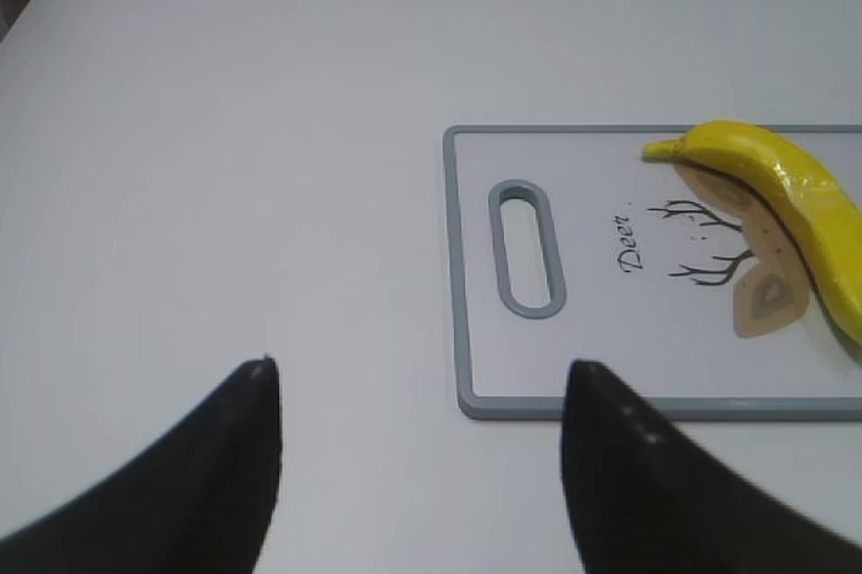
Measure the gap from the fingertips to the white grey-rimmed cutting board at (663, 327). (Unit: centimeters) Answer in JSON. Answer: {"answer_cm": 32.2}
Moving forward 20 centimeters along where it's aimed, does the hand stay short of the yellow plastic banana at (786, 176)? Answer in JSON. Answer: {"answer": true}
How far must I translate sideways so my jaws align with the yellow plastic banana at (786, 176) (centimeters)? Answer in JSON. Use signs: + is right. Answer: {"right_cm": 23.3}
